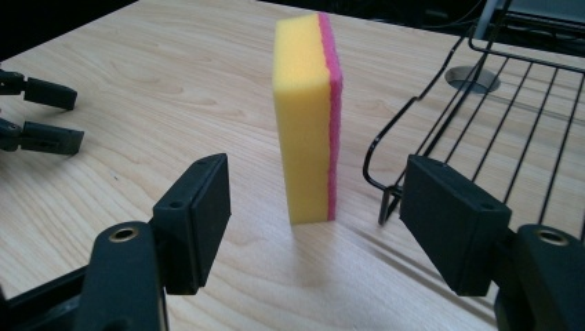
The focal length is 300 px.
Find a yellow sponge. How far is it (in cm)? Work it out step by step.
Location: (304, 116)
Edges: (276, 120), (339, 116)
Size in the image = sqrt((339 - 276)^2 + (120 - 116)^2) = 63 px
True size ≈ 2.9 cm
Depth = focal length * true size / size in the image = 300 * 2.9 / 63 = 13.8 cm
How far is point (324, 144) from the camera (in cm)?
14.7
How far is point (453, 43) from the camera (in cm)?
34.6
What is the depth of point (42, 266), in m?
0.198
